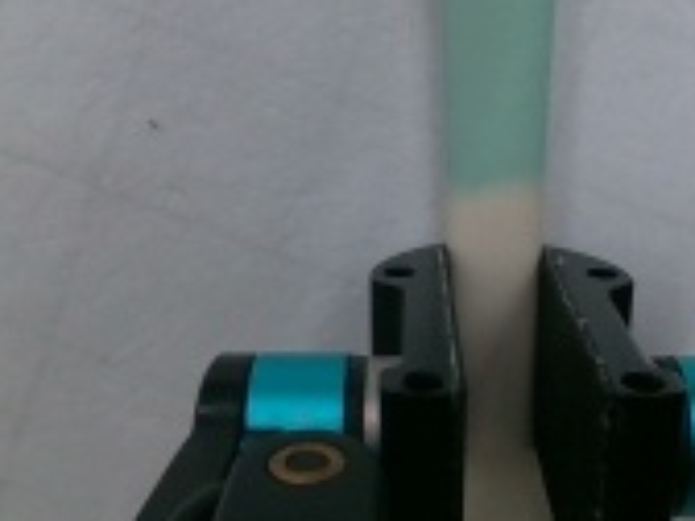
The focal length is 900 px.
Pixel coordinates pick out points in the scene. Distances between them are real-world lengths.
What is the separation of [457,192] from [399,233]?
10mm

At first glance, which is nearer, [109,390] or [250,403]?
[250,403]

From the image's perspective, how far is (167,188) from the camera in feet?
0.355

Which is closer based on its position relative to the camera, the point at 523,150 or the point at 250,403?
the point at 250,403

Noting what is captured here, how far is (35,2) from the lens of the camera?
106 millimetres

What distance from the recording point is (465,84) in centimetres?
10.0

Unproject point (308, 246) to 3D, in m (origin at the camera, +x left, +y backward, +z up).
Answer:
(0.005, -0.108, 0.002)

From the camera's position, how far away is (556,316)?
0.276 ft

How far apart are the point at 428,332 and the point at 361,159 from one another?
3.5 centimetres

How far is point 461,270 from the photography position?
93 millimetres

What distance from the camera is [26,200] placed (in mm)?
110

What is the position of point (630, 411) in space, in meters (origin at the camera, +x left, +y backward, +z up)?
(-0.022, -0.068, -0.012)

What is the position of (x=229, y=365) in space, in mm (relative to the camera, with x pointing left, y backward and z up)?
(10, -81, -9)

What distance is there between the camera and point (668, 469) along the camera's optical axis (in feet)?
0.228

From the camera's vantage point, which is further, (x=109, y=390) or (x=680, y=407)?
(x=109, y=390)

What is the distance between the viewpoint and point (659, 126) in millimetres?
103

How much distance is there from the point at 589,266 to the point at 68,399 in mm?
65

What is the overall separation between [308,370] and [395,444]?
12mm

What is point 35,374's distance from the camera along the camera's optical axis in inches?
4.43

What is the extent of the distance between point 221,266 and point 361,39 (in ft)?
0.103

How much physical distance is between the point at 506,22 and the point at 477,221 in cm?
2.2
